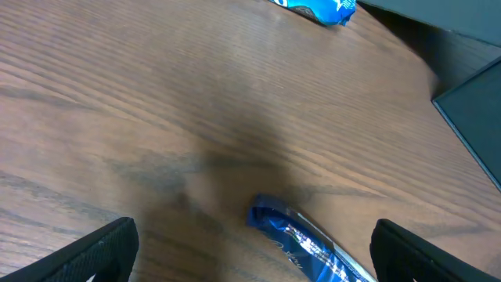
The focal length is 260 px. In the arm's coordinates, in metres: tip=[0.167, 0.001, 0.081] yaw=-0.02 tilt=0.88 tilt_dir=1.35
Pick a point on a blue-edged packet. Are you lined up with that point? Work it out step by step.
Blue-edged packet: at (314, 253)
Spot straight below the gripper: (217, 239)
Error right in the image ≈ 0.068 m
Error up in the image ≈ -0.009 m
Image right, in the arm's axes = (cos(yaw), sin(yaw)) = (cos(-0.02), sin(-0.02)) = (1.000, -0.020)
Image up, in the arm's axes = (-sin(yaw), cos(yaw)) = (0.020, 1.000)
Move = error right * image right + error up * image up = 0.068 * (1.000, -0.020) + (-0.009) * (0.020, 1.000) = (0.068, -0.010) m
Goal = tip + move = (0.167, 0.001) + (0.068, -0.010) = (0.235, -0.009) m
Length of the move = sqrt(0.068^2 + (-0.010)^2) = 0.069 m
Lined up (within 0.02 m)? 0.069 >= 0.02, so no
